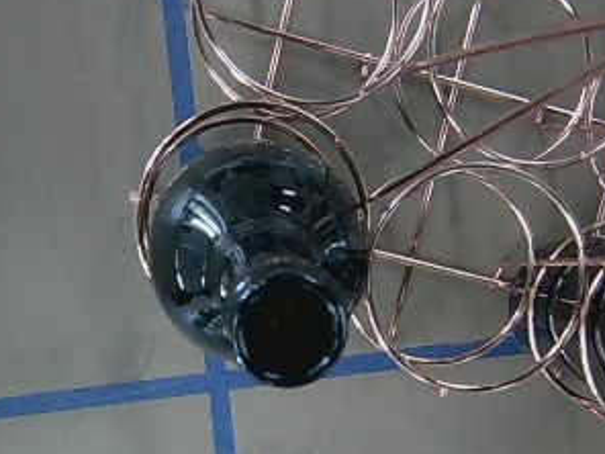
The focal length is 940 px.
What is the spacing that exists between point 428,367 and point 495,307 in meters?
0.045

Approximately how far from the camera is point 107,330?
1.477 ft

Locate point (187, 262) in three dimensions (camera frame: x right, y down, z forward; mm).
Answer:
(-35, 11, 289)

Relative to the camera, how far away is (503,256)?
471mm

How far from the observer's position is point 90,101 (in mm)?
447

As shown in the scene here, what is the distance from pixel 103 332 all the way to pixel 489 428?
0.653ft

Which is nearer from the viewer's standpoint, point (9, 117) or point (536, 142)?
point (9, 117)

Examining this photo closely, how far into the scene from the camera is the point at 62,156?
17.55 inches

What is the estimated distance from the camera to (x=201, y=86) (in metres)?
0.453

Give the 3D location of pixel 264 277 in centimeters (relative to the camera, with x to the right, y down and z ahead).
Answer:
(-0.8, 1.1, 20.9)

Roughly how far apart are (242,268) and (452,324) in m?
0.254

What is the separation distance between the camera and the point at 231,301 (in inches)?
8.36

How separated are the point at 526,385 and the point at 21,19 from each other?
300mm

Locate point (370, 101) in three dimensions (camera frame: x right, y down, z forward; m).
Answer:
(0.033, -0.060, 0.463)

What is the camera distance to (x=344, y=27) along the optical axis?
0.461 metres

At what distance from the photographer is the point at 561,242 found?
0.465 m

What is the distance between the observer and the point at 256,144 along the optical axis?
0.303m

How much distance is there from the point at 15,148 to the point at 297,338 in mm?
277

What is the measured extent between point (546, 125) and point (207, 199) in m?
0.230
